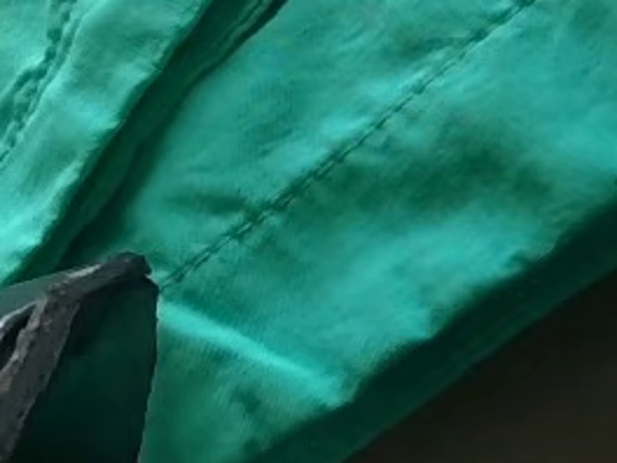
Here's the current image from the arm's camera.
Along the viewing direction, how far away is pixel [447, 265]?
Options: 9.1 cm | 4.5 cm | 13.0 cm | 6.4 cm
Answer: 9.1 cm
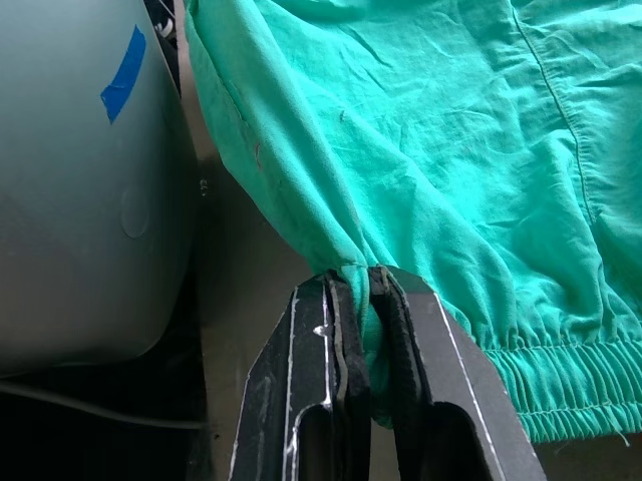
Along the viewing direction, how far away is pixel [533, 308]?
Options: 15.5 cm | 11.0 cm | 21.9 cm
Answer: 11.0 cm
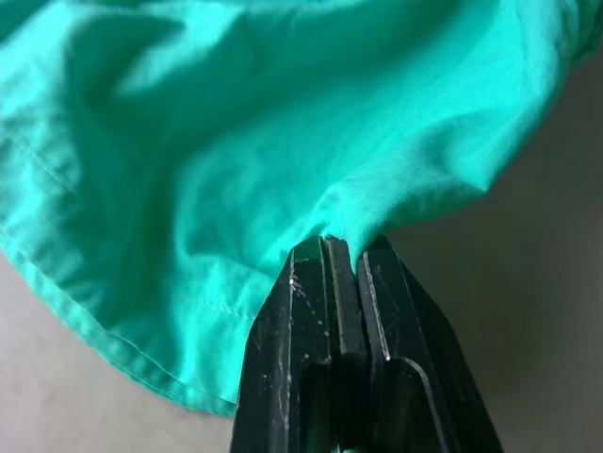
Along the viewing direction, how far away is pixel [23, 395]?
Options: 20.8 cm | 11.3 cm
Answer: 11.3 cm
